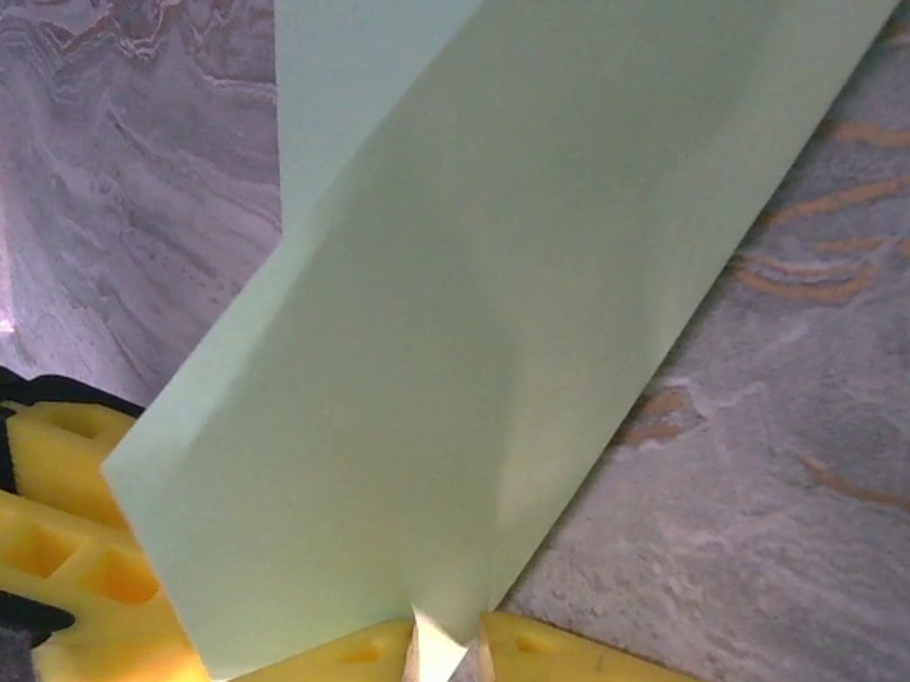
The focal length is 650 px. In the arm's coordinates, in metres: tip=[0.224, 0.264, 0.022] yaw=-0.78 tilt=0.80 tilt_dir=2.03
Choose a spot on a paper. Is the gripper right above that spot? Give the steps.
Paper: at (375, 437)
Spot straight below the gripper: (449, 647)
Offset right in the picture ≈ 0.002 m
Offset up in the picture ≈ 0.034 m
Picture right, in the arm's axes = (cos(yaw), sin(yaw)) = (cos(-0.78), sin(-0.78)) = (0.711, -0.703)
Picture up, in the arm's axes = (-sin(yaw), cos(yaw)) = (0.703, 0.711)
Move = offset right · picture right + offset up · picture up = 0.002 · (0.711, -0.703) + 0.034 · (0.703, 0.711) = (0.025, 0.023) m
Goal = tip + move = (0.224, 0.264) + (0.025, 0.023) = (0.249, 0.287) m
Distance to move = √(0.025² + 0.023²) = 0.034 m
Lined up (within 0.02 m)? 0.034 ≥ 0.02, so no
